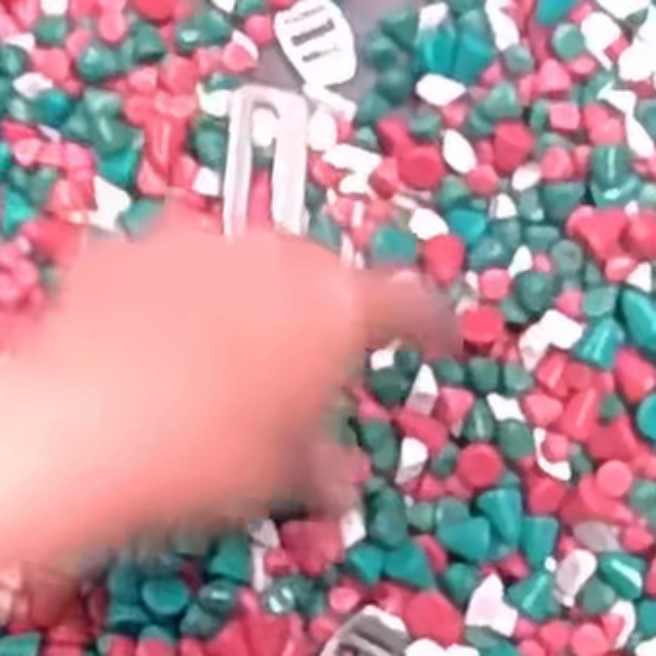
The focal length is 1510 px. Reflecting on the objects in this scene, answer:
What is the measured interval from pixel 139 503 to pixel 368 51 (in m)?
0.24

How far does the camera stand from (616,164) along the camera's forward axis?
0.46 metres

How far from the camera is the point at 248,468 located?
323 mm

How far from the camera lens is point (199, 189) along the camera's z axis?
483 millimetres

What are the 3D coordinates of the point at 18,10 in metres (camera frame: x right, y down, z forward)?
(-0.099, -0.102, 0.502)

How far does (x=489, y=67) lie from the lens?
1.587 feet

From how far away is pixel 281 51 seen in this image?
1.654 feet

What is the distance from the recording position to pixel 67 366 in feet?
1.00

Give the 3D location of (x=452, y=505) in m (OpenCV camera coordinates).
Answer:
(0.039, 0.056, 0.477)

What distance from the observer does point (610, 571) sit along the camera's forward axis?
18.26 inches

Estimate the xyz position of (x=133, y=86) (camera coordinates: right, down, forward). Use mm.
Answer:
(-61, -76, 492)

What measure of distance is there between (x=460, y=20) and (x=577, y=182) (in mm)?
69

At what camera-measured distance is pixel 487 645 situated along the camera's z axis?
1.531 feet

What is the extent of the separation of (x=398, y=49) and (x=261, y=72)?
4.5 centimetres

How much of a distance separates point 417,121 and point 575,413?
0.11 meters

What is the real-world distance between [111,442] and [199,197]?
190mm

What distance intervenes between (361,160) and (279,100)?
3.3cm

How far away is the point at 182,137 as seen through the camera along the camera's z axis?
0.49 meters
